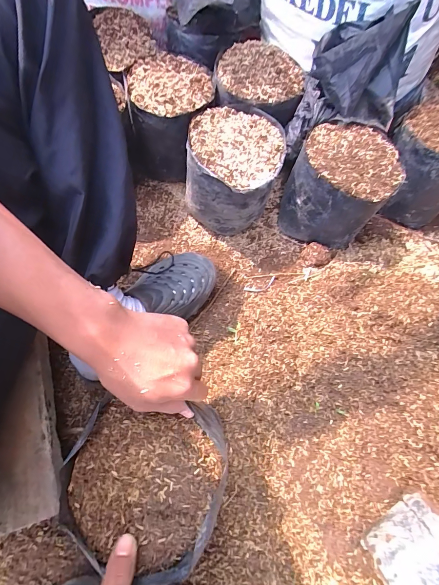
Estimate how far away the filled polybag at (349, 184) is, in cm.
55.8
